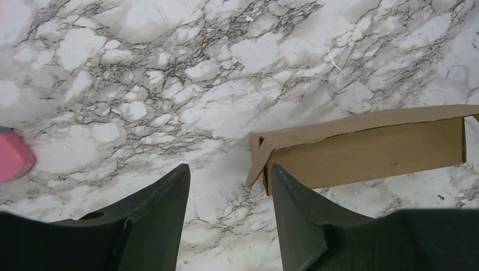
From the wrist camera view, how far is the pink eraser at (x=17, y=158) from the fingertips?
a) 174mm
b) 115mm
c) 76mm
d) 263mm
d) 263mm
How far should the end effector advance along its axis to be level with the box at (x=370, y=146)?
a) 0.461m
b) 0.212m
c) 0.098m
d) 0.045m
d) 0.045m
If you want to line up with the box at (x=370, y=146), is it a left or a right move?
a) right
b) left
a) right
